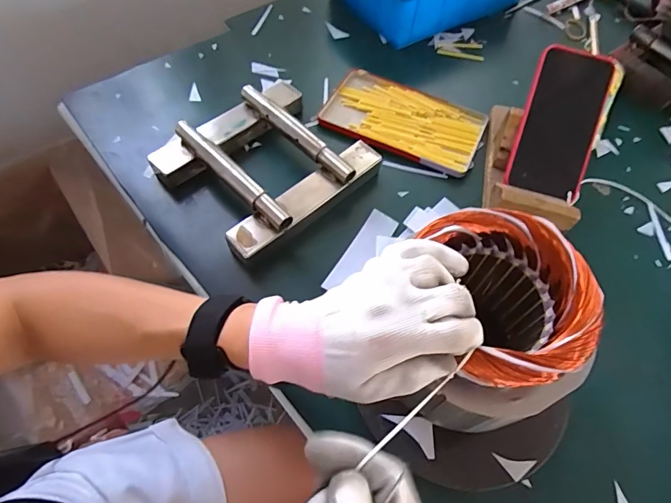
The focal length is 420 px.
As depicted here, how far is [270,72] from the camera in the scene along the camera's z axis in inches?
22.73

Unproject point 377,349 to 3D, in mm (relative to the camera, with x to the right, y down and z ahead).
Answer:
(25, 57, 245)

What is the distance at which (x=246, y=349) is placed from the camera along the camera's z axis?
10.93 inches

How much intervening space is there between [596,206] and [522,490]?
32.8 centimetres

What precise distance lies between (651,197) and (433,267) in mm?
418

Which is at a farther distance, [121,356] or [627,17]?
[627,17]

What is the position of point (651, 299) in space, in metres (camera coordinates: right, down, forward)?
(0.329, 0.050, 0.425)

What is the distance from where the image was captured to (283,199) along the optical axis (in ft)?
1.467

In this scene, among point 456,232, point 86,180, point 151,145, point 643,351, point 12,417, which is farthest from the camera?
point 86,180

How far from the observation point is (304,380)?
0.910 ft

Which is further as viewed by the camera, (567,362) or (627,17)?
(627,17)

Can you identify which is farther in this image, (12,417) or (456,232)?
(12,417)

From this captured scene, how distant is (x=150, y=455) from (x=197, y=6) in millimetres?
1002

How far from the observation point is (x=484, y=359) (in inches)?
9.79

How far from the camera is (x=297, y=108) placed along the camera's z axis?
1.752 ft

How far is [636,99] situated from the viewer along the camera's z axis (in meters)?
0.568

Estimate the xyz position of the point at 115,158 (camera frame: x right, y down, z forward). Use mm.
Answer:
(-253, -108, 494)

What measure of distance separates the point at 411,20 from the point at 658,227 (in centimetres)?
41.4

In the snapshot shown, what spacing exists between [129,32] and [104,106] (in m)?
0.815

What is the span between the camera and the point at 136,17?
1.109m

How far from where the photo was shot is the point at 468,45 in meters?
0.625

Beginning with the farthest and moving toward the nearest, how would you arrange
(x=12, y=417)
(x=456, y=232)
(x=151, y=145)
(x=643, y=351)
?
(x=12, y=417), (x=151, y=145), (x=643, y=351), (x=456, y=232)

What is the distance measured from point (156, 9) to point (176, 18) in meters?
0.053
